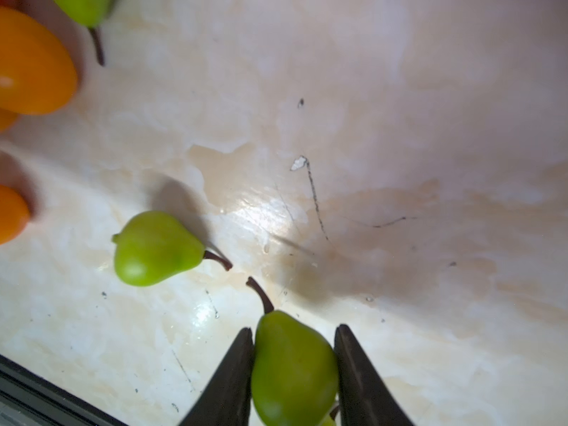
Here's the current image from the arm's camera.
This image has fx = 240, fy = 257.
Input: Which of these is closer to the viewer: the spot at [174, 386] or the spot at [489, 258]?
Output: The spot at [489, 258].
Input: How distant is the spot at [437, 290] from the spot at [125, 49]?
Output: 15.8 cm.
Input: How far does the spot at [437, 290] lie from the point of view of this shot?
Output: 9.8 cm.
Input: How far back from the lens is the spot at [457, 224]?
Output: 8.7 cm.
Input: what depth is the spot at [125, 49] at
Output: 9.7 cm.
